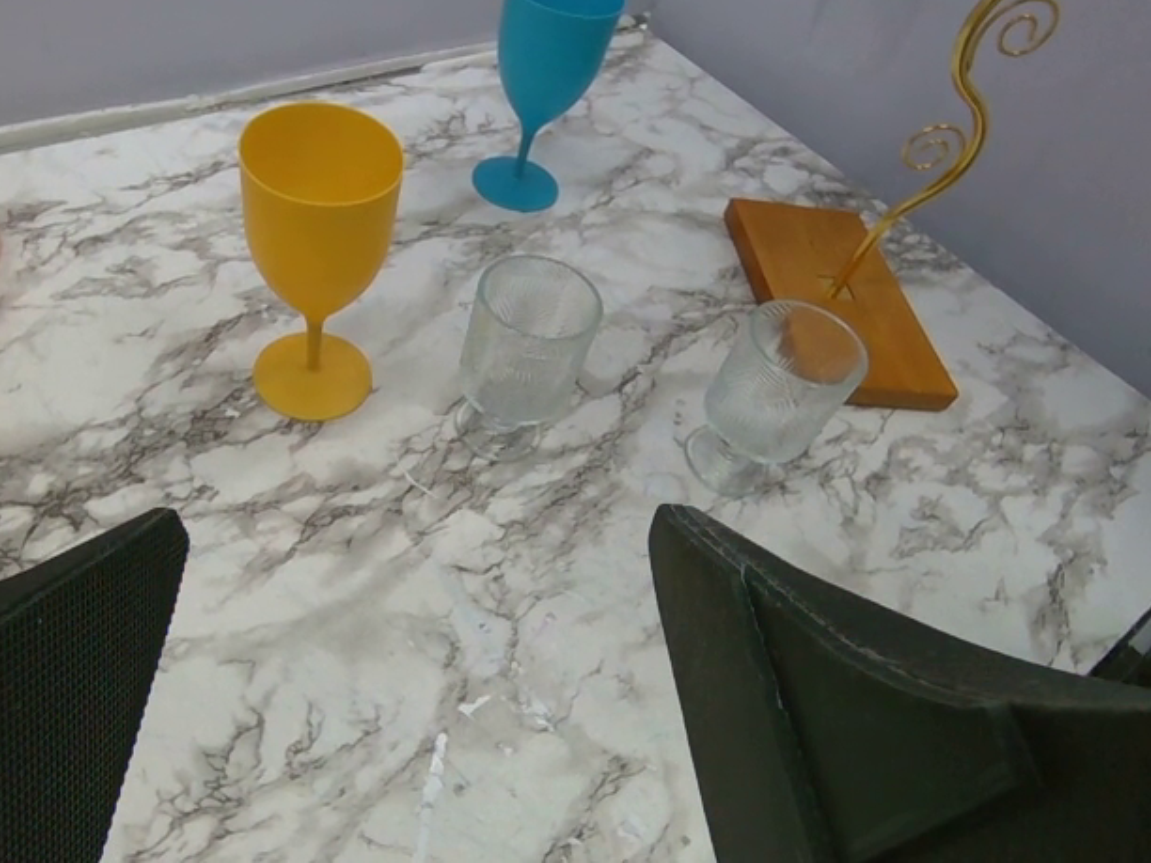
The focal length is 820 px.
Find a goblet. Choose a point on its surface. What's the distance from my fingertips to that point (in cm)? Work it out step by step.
Where the fingertips would meet: pixel (415, 525), depth ≈ 14.9 cm
Goblet: pixel (316, 149), depth ≈ 43.0 cm
Forward = object depth − fingertip depth = 43.0 − 14.9 = 28.1 cm
Right of the fingertips ≈ -6.6 cm
Down from the fingertips ≈ -16.3 cm
Total distance = √(forward² + right² + down²) = √(28.1² + (-6.6)² + (-16.3)²) = 33.1 cm
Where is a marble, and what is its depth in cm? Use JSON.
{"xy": [410, 707], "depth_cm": 40.1}
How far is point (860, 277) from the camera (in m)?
0.653
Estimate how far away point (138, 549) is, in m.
0.127
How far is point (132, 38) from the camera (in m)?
0.648
